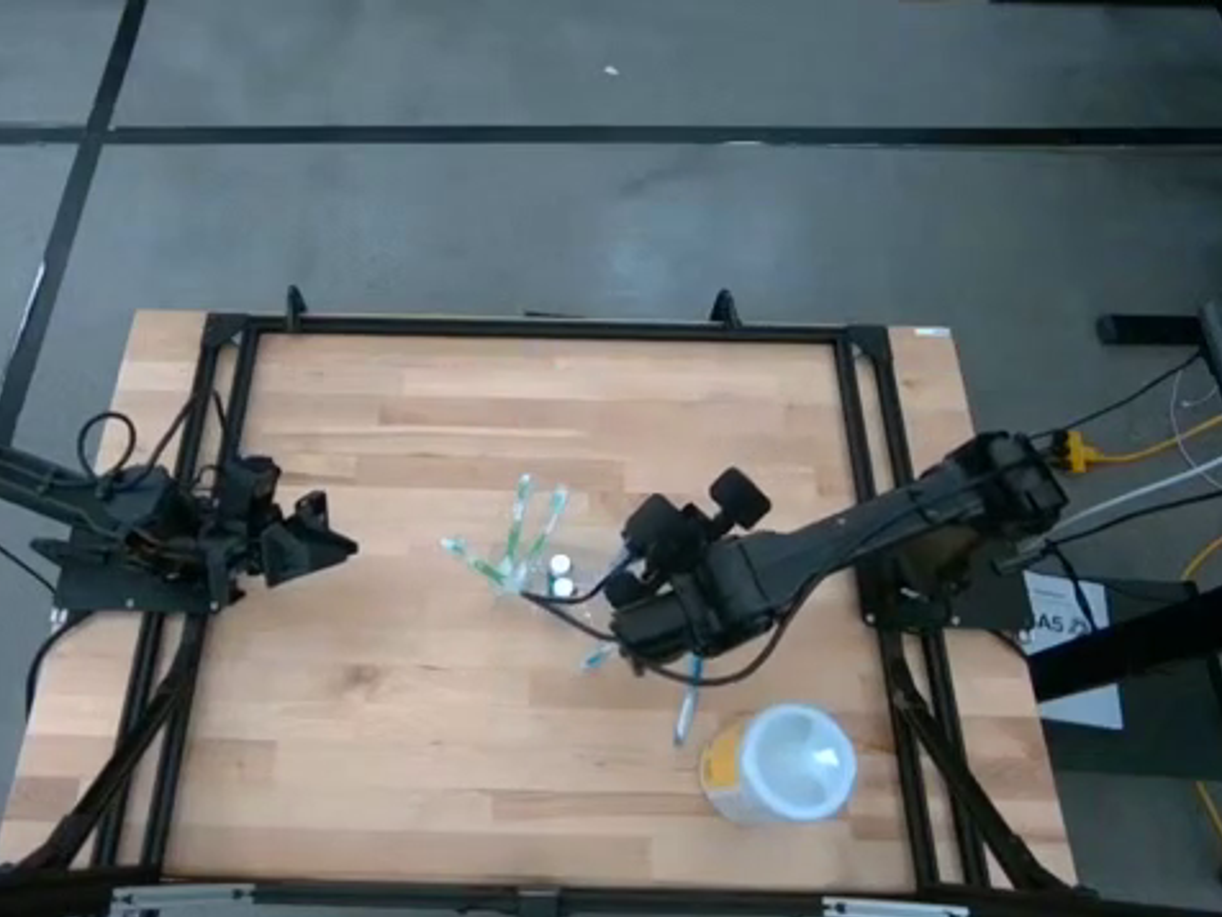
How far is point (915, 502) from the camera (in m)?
0.64
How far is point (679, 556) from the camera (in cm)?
78.0
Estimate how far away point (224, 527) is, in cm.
80.4
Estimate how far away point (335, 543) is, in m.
0.81
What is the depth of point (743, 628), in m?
0.66
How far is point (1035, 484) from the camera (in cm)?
66.3
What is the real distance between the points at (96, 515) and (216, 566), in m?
0.20
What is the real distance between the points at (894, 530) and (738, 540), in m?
0.12
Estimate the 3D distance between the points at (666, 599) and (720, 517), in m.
0.13
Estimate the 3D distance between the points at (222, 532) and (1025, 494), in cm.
72.0
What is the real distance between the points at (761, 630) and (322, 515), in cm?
47.7
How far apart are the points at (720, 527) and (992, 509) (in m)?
0.25
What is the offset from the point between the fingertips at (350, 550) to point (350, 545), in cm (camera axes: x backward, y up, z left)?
-0.9, 0.4, 0.2
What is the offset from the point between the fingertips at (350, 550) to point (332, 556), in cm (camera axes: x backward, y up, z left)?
1.2, -0.4, 1.5
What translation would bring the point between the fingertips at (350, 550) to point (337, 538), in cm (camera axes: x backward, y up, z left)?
-1.2, 1.1, 1.5
